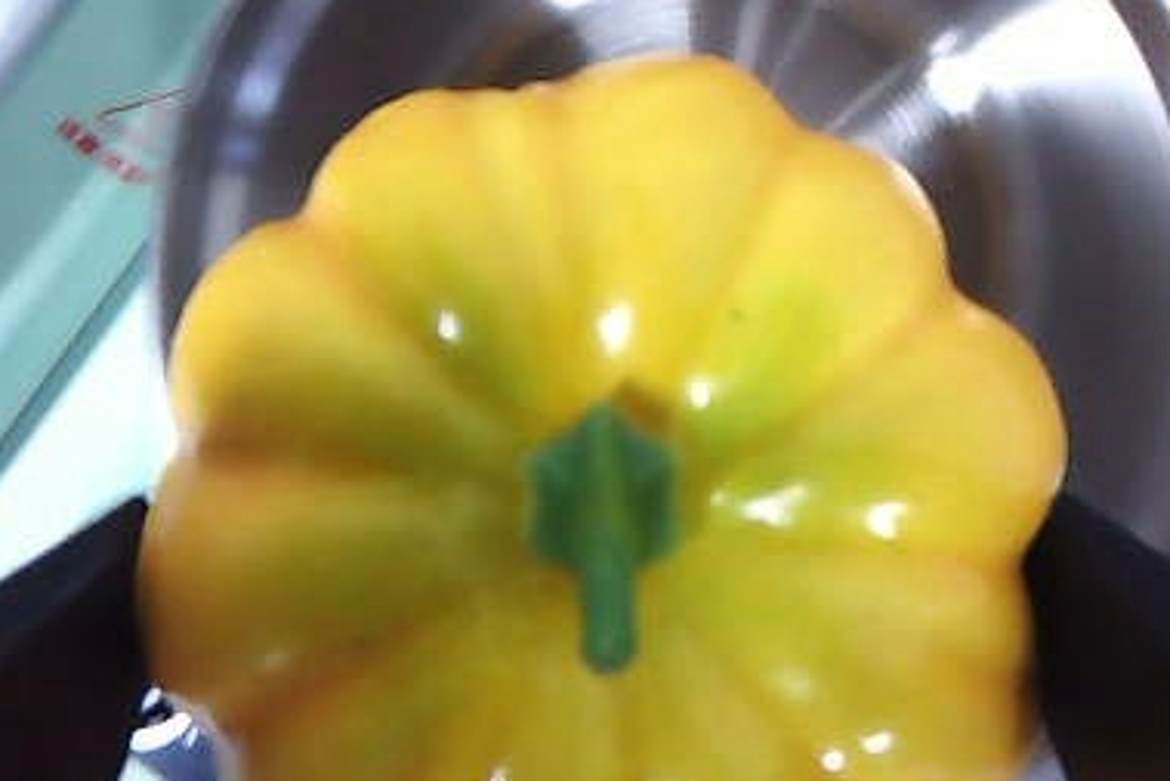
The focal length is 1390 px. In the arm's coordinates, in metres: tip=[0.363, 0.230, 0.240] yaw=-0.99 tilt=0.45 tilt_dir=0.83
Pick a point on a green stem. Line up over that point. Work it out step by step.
Green stem: pixel (600, 480)
Spot straight below the gripper: (597, 539)
Error right in the image ≈ 0.003 m
Error up in the image ≈ 0.008 m
Image right, in the arm's axes = (cos(yaw), sin(yaw)) = (cos(-0.99), sin(-0.99)) = (0.549, -0.836)
Image up, in the arm's axes = (-sin(yaw), cos(yaw)) = (0.836, 0.549)
Move = error right × image right + error up × image up = 0.003 × (0.549, -0.836) + 0.008 × (0.836, 0.549) = (0.008, 0.002) m
Target = tip + move = (0.363, 0.230) + (0.008, 0.002) = (0.371, 0.232) m
Distance to move = √(0.008² + 0.002²) = 0.008 m
Lined up to begin with (within 0.02 m)? 0.008 < 0.02, so yes
